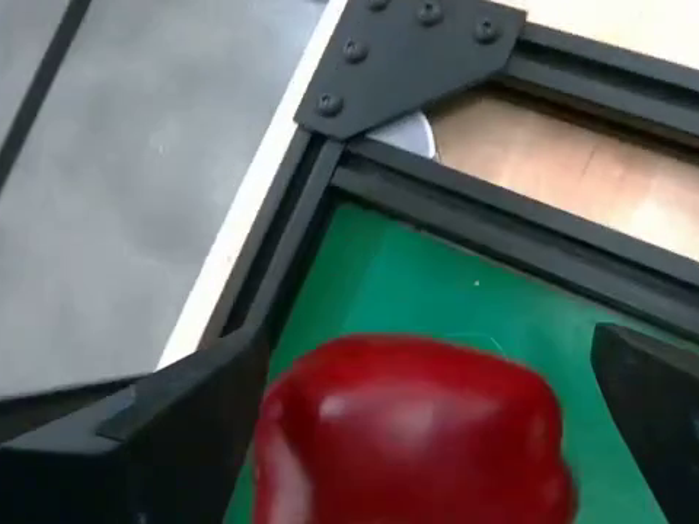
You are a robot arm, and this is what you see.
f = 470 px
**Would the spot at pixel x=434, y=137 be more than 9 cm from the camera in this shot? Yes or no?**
yes

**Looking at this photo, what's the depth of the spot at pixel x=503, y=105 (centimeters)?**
16.1 cm

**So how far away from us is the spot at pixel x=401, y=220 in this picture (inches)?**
6.7 in

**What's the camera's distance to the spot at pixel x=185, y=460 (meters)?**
0.074 m

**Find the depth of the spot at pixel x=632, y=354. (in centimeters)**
8.7 cm

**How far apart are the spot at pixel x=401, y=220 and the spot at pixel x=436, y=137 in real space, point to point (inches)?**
1.3 in

